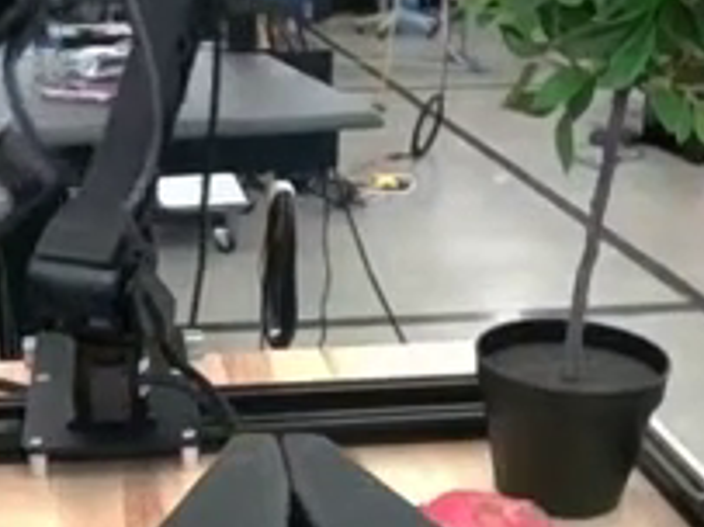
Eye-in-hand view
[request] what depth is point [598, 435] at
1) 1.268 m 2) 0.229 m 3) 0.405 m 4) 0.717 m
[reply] 4
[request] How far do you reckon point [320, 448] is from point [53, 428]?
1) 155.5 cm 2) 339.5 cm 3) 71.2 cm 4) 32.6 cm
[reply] 3
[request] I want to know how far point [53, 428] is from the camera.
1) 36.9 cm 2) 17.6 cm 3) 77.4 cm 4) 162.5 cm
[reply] 3
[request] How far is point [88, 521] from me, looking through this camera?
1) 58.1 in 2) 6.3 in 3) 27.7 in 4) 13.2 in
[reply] 3
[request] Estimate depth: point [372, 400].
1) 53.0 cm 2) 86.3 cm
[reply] 2
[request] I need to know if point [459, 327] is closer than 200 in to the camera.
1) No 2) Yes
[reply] 2
